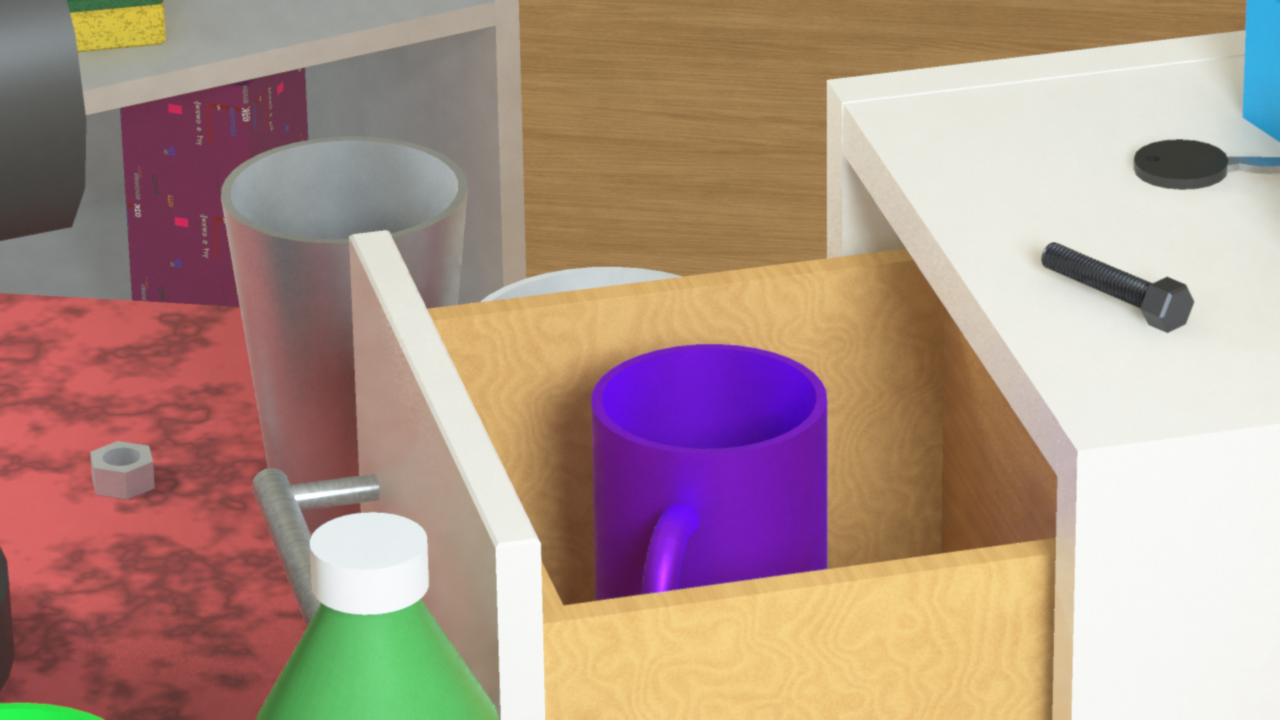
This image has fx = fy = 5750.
(1) What is the distance between the camera and the spot at pixel (304,445)? Give it in m. Roughly is fine. Return JSON.
Solution: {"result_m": 1.8}
(2) What is the distance between the camera and the key @ (1193,164)? Give it in m. Roughly is fine. Return JSON.
Solution: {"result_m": 1.7}
(3) What is the distance between the camera and the nut @ (122,470)? Give it in m. Roughly is fine. Return JSON.
Solution: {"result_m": 1.9}
(4) What is the distance between the camera and the bolt @ (1152,299)? Give it in m. Roughly is fine. Return JSON.
Solution: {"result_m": 1.6}
(5) What is the distance between the camera and the spot at pixel (1264,573)? Give it in m. Roughly is fine. Return JSON.
Solution: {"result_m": 1.5}
(6) What is the distance between the camera and the spot at pixel (421,424)? Give it in m. Roughly is fine. Return JSON.
Solution: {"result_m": 1.6}
(7) Of the spot at pixel (347,508) and the spot at pixel (999,636), which lies nearer to the camera? Return JSON.
Solution: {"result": "spot at pixel (999,636)"}
(8) What's the distance from my viewpoint to the spot at pixel (662,369)? Give it in m. Roughly is fine. Return JSON.
Solution: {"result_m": 1.7}
